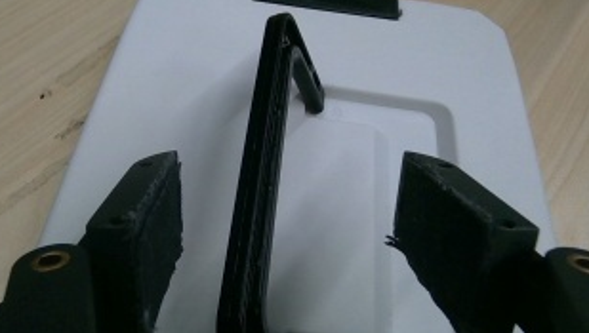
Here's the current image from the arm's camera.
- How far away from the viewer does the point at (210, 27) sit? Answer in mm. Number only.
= 180
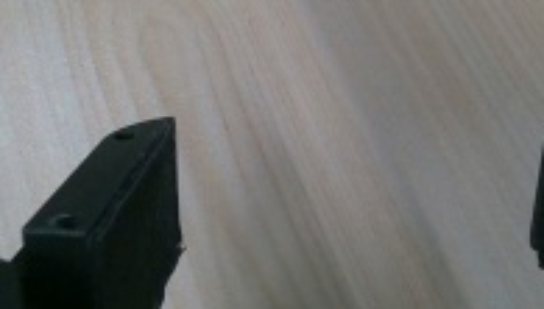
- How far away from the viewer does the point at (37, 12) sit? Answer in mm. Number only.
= 158
